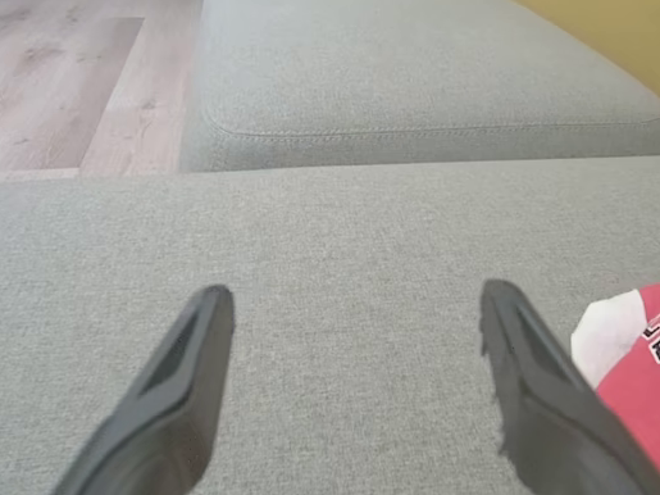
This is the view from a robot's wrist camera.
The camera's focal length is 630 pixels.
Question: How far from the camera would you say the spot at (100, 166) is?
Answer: Around 127.7 cm.

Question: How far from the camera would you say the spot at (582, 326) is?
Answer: Around 27.3 cm.

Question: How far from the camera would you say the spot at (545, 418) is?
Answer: Around 8.0 cm.

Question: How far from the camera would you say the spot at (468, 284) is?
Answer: Around 33.3 cm.

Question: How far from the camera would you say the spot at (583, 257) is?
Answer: Around 35.3 cm.

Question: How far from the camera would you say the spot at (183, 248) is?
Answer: Around 37.4 cm.

